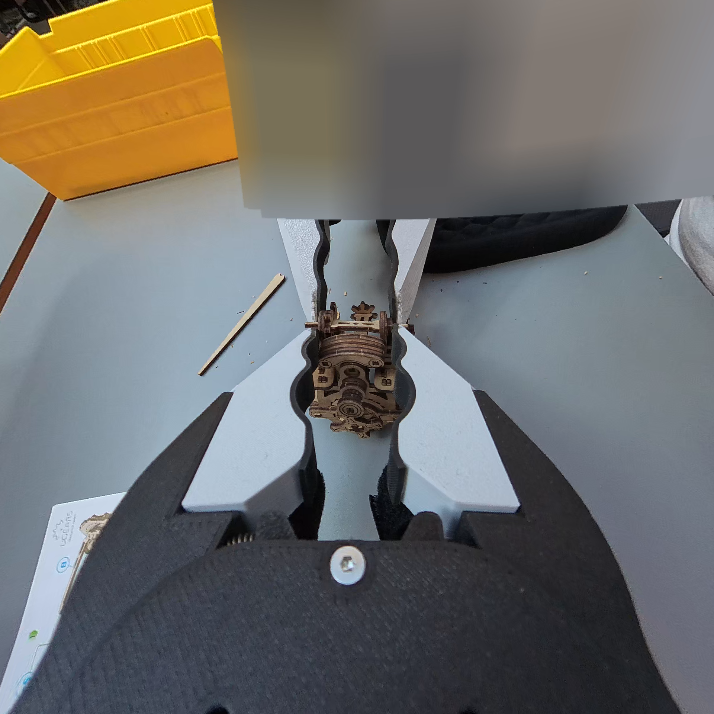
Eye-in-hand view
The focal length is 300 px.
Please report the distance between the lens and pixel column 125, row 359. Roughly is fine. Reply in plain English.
Pixel column 125, row 359 appears at a camera distance of 25 cm.
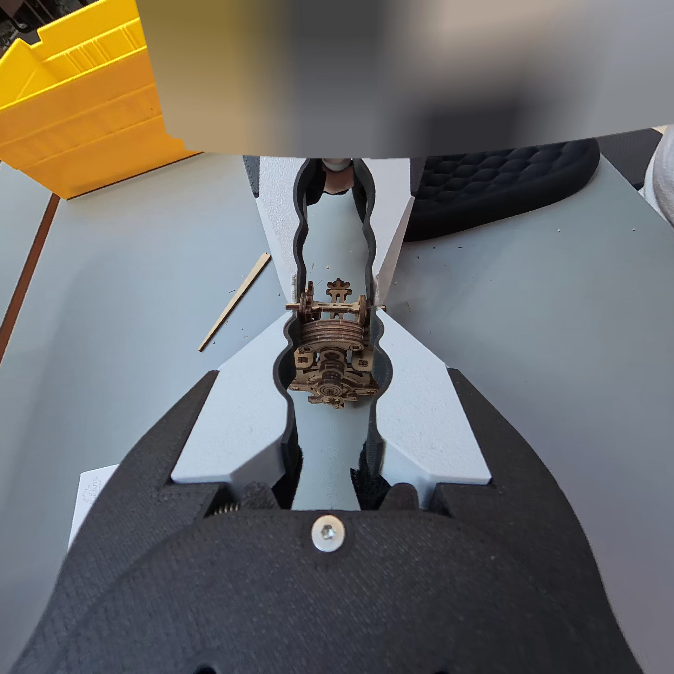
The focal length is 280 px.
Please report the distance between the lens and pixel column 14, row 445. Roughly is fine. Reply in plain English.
Pixel column 14, row 445 appears at a camera distance of 24 cm.
